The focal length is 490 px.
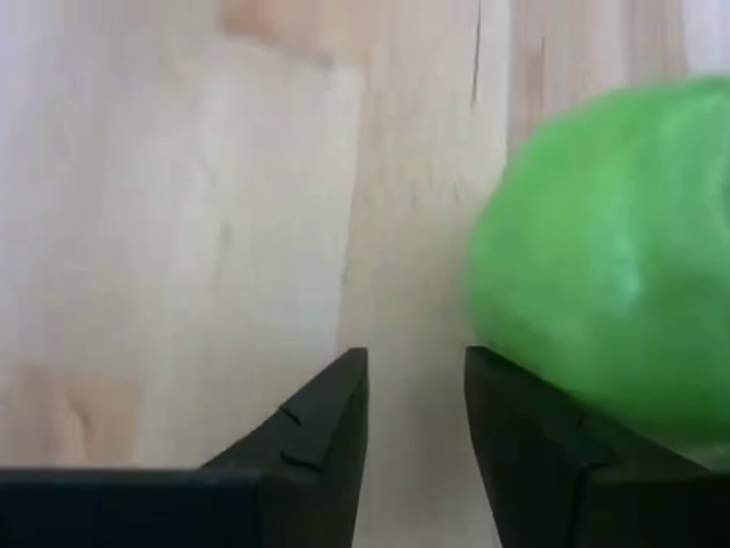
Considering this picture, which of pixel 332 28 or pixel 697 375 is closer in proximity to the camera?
pixel 697 375

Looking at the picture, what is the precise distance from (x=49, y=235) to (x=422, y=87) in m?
0.10

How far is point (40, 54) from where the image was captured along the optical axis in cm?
12.0

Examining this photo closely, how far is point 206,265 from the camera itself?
0.393ft

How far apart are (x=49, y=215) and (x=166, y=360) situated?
43 mm

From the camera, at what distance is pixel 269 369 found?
0.389ft

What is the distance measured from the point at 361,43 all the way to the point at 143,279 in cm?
8.9

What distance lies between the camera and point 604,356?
3.02 inches

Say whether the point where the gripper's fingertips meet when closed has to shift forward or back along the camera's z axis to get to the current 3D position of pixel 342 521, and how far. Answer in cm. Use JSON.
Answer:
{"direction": "back", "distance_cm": 3.7}

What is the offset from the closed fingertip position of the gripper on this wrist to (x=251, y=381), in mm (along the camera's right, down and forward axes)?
(-39, 5, 8)

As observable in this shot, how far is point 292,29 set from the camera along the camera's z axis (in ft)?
0.45

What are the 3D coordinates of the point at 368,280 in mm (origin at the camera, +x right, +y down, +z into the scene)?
(1, 2, 129)

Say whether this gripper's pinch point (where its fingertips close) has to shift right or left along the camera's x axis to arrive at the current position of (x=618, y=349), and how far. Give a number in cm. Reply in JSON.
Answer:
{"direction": "right", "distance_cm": 2.7}

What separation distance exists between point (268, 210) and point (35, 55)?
2.61 inches

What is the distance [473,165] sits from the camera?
0.14 meters

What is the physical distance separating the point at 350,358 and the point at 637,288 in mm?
52

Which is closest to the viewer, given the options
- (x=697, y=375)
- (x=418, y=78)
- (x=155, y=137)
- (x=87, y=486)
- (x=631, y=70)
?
(x=87, y=486)

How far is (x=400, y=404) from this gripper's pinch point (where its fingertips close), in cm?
2.0

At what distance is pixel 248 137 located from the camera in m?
0.13

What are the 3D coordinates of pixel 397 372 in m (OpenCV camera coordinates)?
(0.008, 0.025, 0.126)

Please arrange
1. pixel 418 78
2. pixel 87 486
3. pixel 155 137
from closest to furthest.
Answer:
pixel 87 486 < pixel 155 137 < pixel 418 78

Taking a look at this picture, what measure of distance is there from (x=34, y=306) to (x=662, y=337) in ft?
0.41

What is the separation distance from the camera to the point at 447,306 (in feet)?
0.44

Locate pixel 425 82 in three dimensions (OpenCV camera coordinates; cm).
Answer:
(1.8, -5.7, 14.6)

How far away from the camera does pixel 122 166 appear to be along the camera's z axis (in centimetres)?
12.0

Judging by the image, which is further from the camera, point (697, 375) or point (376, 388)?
point (376, 388)

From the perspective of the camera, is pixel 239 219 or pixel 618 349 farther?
pixel 239 219
